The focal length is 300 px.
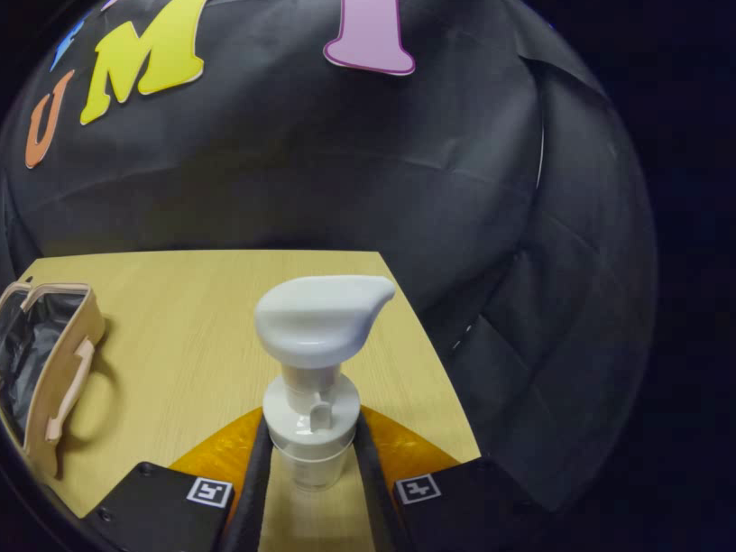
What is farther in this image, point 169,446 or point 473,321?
point 473,321

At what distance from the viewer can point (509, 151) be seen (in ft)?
1.648

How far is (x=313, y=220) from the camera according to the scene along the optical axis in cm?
51.8

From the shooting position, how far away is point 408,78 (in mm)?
383

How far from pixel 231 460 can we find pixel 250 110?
0.515 metres

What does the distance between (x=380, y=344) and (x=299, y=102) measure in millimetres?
450

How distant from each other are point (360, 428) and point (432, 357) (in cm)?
26.1

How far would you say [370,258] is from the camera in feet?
1.851

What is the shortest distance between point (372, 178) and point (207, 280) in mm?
360

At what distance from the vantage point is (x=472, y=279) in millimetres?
708

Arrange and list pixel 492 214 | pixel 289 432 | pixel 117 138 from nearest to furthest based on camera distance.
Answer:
1. pixel 289 432
2. pixel 117 138
3. pixel 492 214

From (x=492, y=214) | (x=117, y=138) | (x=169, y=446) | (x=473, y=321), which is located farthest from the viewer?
(x=473, y=321)

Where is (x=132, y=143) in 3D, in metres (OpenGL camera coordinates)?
(-0.405, 0.283, -0.317)

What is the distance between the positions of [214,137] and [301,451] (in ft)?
1.684

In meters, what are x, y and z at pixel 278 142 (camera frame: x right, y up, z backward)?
(-0.142, 0.261, -0.416)

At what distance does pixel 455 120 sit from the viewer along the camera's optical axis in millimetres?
452

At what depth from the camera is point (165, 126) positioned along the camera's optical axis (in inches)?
13.10

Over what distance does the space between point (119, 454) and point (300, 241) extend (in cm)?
50.0

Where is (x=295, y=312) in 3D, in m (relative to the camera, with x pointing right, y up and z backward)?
(-0.022, -0.013, -0.082)

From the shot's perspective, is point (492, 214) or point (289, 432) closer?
point (289, 432)

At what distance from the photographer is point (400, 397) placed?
0.291 meters

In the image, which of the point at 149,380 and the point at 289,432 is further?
the point at 149,380

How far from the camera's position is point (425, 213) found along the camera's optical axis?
1.829 ft
